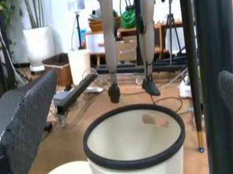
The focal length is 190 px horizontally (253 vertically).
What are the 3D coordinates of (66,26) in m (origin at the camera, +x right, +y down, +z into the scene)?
(-0.745, -0.680, 2.837)

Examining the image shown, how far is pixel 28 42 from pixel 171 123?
101.09 inches

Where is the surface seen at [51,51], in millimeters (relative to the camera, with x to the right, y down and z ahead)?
(-929, -384, 2770)

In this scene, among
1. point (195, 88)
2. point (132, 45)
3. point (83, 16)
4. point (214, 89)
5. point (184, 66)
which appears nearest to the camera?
point (214, 89)

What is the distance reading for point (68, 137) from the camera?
1.345 m

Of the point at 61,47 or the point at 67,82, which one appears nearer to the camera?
the point at 67,82

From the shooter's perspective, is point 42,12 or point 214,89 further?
point 42,12

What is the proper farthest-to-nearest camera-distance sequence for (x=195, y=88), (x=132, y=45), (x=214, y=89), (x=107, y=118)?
1. (x=132, y=45)
2. (x=195, y=88)
3. (x=107, y=118)
4. (x=214, y=89)

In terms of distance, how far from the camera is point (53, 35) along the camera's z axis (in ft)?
9.293

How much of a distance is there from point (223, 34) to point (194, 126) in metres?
1.090

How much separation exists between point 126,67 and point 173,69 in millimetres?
477

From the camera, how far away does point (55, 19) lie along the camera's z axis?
286.5 centimetres

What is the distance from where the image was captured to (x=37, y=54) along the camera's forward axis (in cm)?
263.8

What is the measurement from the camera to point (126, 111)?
54.4 centimetres

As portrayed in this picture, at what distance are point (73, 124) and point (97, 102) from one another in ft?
1.040

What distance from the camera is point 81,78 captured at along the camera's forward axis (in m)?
2.088

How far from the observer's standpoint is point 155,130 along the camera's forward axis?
519mm

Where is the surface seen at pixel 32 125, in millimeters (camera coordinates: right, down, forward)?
(-37, 13, 85)

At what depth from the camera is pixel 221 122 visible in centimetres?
25.1

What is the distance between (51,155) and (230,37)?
1.169 metres

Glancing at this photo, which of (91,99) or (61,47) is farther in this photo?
(61,47)

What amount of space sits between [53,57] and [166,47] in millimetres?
1404

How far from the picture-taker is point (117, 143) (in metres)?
0.537
